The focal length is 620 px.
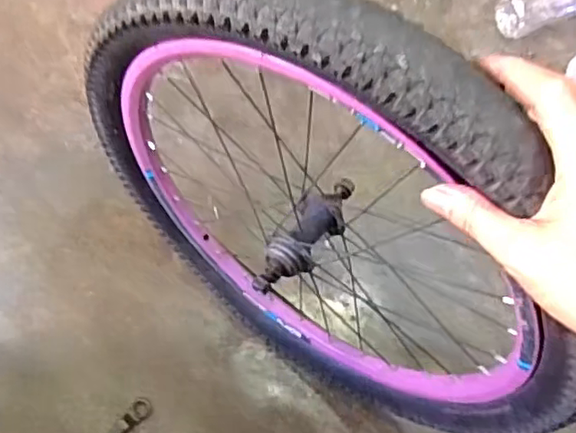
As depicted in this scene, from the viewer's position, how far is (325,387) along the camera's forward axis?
2.481 ft

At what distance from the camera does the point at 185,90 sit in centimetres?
90.5

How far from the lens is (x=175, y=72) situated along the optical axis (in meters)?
0.904

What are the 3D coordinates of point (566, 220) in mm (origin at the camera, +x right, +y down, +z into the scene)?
(133, 4, 325)

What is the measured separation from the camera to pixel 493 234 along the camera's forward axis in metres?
0.345

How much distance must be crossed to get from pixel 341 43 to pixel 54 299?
22.19 inches

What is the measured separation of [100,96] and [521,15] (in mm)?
658

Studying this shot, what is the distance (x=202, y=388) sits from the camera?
0.736 m

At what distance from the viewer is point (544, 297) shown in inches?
12.95

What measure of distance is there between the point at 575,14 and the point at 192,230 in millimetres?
684

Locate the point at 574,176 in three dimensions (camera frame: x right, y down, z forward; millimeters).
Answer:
(135, -18, 323)

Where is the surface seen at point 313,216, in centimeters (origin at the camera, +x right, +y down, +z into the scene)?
(2.0, 0.2, 56.3)

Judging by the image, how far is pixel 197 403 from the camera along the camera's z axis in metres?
0.729

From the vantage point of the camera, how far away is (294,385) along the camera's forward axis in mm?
758

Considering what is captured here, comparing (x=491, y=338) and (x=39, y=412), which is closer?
(x=491, y=338)

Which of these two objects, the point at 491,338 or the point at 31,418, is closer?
the point at 491,338

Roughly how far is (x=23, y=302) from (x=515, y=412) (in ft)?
1.877

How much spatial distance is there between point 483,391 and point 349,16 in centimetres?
35.5

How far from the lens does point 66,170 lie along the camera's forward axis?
2.691 feet

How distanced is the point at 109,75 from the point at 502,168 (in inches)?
13.36
